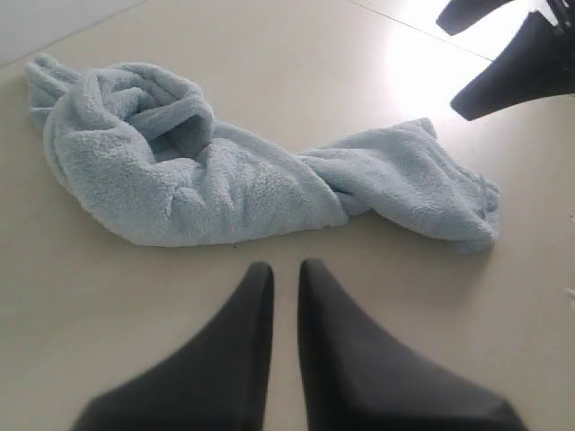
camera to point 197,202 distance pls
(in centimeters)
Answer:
Approximately 40.9 cm.
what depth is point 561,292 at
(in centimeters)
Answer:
I'd say 45.3 cm.
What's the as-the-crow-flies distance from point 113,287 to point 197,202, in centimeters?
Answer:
10.1 cm
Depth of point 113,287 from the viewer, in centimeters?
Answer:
Maybe 36.6 cm.
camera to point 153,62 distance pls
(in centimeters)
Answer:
Roughly 58.0 cm from the viewpoint.
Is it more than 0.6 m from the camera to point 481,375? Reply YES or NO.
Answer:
NO
